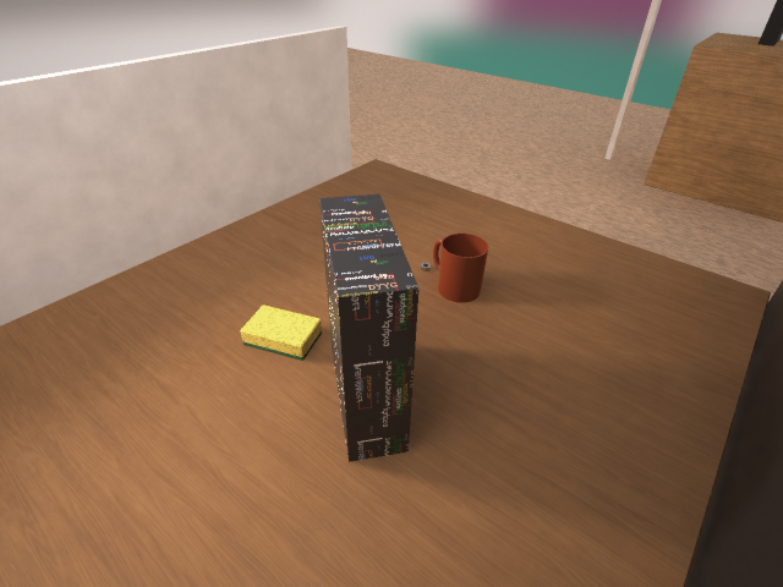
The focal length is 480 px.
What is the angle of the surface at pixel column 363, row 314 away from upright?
0 degrees.

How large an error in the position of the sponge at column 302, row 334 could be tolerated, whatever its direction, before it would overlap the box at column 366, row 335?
29 millimeters.

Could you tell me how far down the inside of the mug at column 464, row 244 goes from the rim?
87 millimeters.

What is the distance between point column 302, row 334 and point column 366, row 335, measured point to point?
267 millimeters.

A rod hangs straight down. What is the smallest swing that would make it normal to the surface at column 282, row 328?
0 degrees.

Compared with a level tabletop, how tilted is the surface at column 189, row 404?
0 degrees.

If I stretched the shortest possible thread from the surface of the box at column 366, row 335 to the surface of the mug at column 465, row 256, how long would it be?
155 millimeters.

